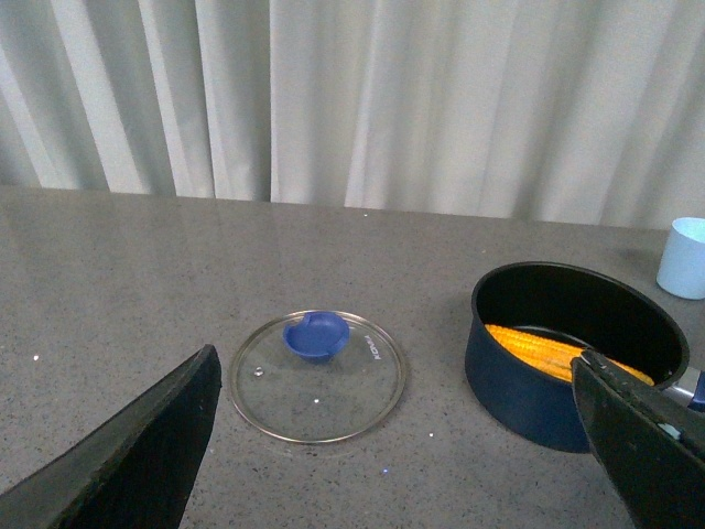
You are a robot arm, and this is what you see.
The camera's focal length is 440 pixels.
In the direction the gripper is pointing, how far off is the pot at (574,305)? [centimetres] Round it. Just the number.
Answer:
29
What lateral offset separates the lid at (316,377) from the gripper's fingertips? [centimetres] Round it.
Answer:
4 to the left
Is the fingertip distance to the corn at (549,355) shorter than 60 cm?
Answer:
Yes
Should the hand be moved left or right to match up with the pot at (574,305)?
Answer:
right
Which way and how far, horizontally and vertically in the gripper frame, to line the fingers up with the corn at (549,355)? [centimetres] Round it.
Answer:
17 to the right, then 19 down
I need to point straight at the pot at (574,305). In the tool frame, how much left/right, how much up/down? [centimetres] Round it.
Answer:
22 to the right, then 19 down
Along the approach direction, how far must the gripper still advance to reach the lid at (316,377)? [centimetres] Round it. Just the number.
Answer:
24
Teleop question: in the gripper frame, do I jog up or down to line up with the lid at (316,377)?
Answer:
down
